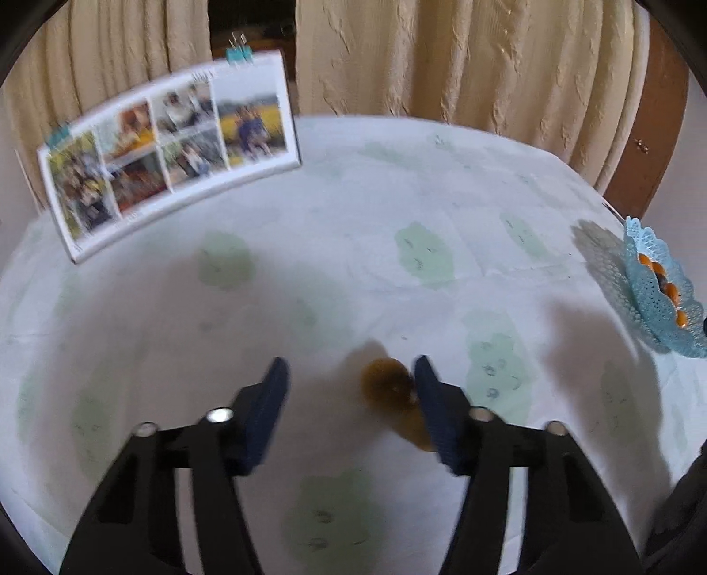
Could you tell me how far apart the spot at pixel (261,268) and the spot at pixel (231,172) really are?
141 mm.

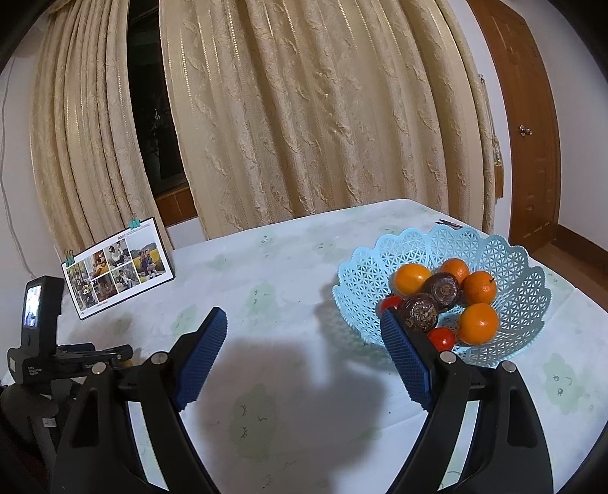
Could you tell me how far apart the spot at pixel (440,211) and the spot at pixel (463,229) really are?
646 mm.

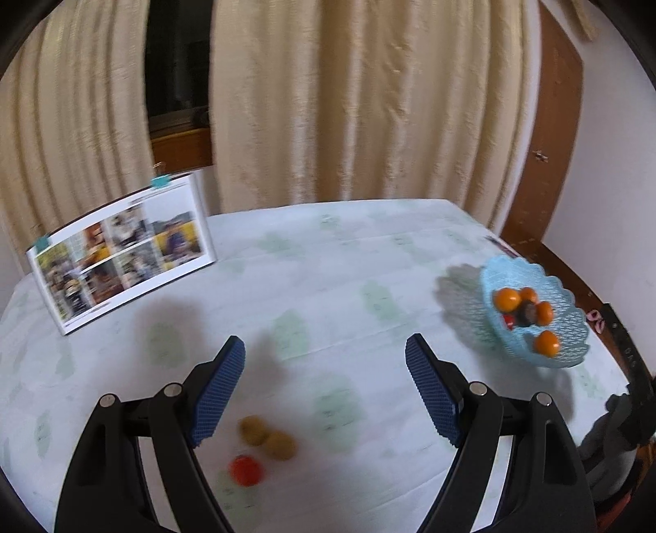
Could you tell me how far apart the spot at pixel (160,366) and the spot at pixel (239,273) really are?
176 mm.

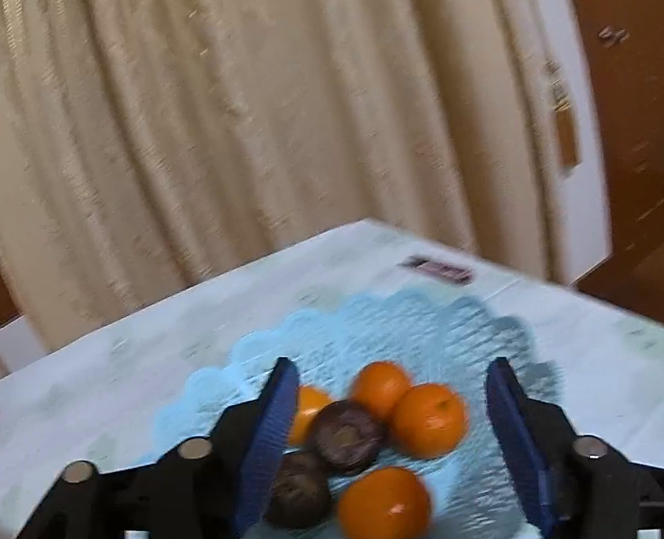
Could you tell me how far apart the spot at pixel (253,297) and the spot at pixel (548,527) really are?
449 mm.

